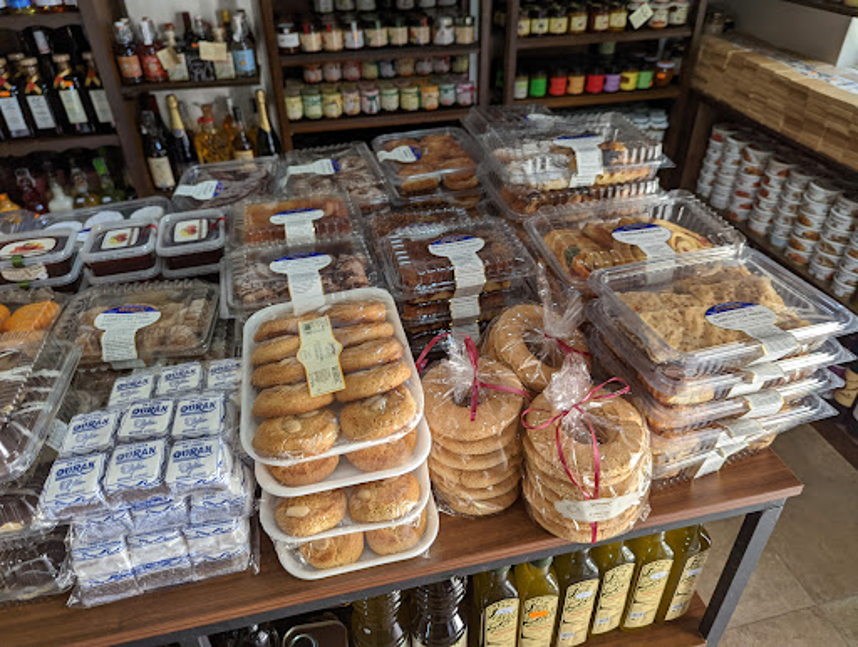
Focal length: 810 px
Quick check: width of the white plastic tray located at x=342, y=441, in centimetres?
About 17.6 cm across.
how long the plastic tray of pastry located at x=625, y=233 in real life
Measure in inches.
Approximately 11.8 in.
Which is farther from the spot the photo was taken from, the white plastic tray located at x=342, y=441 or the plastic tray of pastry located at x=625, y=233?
Probably the plastic tray of pastry.
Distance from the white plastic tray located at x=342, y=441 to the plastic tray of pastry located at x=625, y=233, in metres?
That's roughly 0.543 m.
